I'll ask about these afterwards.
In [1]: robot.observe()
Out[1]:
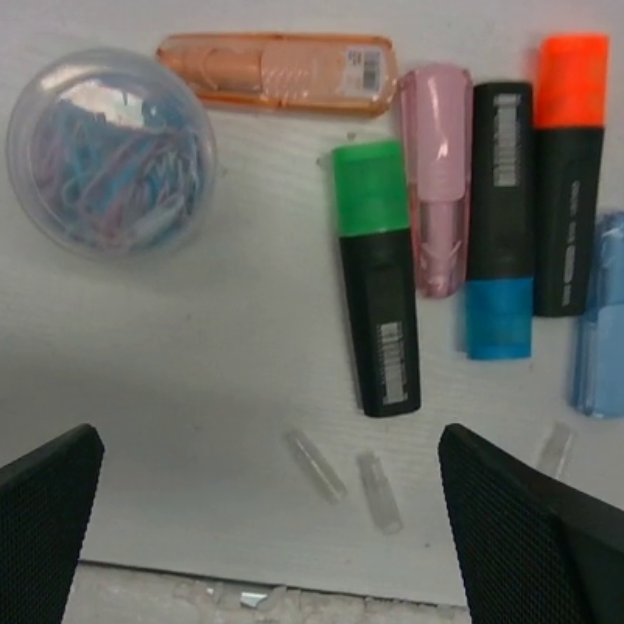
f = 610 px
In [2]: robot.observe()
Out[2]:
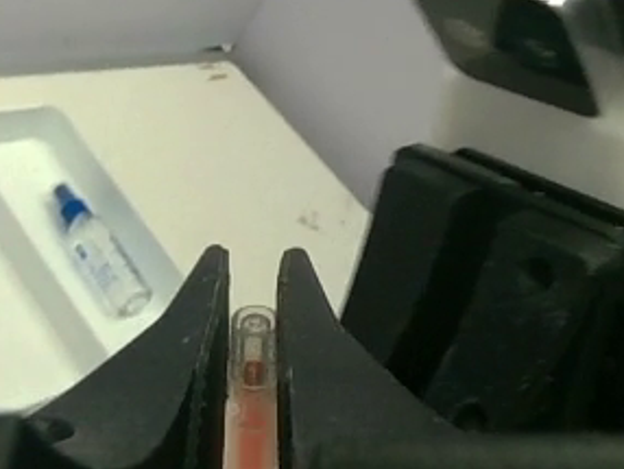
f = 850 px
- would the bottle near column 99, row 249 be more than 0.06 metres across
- No.
